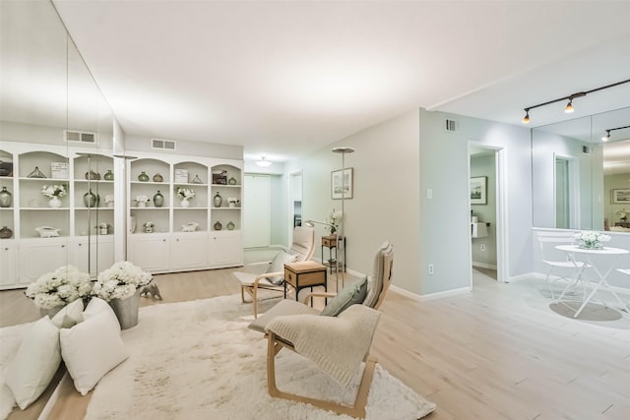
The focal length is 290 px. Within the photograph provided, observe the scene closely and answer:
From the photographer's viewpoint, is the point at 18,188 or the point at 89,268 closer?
the point at 18,188

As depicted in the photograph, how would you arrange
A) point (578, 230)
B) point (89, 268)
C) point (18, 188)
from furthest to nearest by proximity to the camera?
point (578, 230) > point (89, 268) > point (18, 188)

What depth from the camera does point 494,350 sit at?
7.87ft

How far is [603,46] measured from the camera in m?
2.30

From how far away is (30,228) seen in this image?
4.86 ft

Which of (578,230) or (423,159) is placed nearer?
(423,159)

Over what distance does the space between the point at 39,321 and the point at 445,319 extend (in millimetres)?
3378

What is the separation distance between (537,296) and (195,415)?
4.23 m

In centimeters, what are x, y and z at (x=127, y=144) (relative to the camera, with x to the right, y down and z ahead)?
(-327, -115, 497)

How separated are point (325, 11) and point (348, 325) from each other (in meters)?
1.99

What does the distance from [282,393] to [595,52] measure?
11.8 ft

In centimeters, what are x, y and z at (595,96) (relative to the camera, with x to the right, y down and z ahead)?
(328, -133, 334)

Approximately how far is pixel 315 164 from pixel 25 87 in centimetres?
519

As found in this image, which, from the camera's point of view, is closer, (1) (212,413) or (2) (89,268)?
(1) (212,413)

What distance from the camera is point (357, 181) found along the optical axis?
4836 mm

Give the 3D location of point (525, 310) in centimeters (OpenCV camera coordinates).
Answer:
(243, 116, 330)

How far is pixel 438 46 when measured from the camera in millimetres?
2260

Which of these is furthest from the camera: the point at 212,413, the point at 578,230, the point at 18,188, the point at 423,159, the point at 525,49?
the point at 578,230

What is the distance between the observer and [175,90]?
124 inches

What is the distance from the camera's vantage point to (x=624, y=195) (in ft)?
12.9

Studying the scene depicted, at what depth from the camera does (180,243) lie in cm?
520

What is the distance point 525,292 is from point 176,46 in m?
5.01

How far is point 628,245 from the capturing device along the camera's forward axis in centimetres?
388
